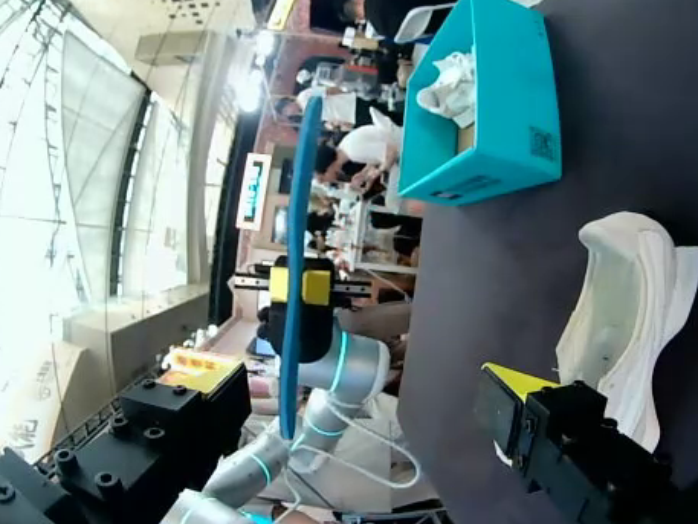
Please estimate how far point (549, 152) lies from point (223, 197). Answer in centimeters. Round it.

691 cm

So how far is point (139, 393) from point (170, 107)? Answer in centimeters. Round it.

655 cm

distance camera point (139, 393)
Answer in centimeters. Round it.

7 cm

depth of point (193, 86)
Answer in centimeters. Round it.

473 cm

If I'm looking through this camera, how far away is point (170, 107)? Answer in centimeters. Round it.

489 cm

